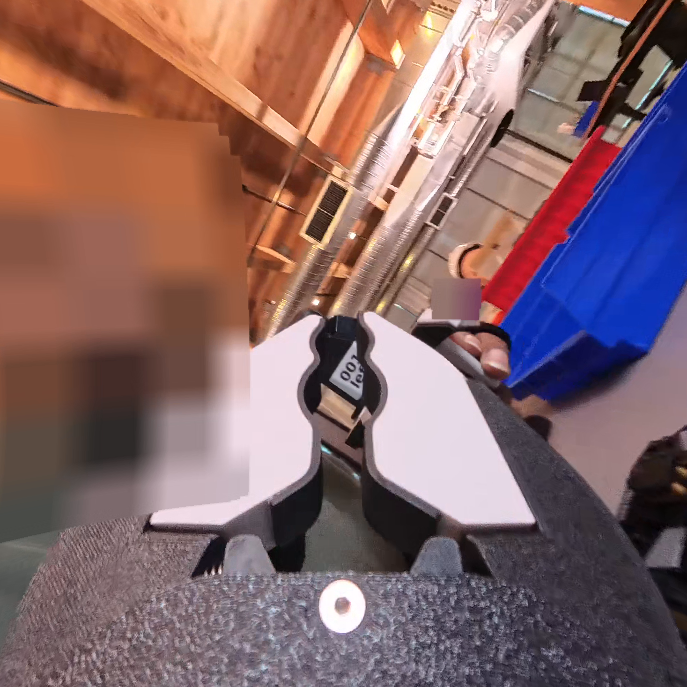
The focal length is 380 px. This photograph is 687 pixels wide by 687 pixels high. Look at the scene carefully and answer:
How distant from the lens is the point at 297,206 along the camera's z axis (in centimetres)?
458.2

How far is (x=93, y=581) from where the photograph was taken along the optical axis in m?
0.056

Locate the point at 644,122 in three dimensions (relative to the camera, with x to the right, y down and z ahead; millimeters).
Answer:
(408, -299, 511)

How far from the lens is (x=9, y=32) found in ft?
6.107

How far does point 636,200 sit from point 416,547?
43.1 centimetres

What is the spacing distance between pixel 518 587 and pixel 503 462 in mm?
23

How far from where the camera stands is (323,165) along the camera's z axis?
13.056ft

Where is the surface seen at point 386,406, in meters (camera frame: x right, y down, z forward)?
(0.010, 0.015, 0.088)

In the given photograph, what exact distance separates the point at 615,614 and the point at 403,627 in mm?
31

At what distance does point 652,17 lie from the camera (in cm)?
242.6

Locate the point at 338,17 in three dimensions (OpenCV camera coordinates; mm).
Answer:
(-47, -2966, 3420)

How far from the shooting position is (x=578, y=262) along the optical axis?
0.337 meters

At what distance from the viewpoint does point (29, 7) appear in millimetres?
1871

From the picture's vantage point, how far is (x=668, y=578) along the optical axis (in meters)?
0.130

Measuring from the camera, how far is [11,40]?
188.5cm
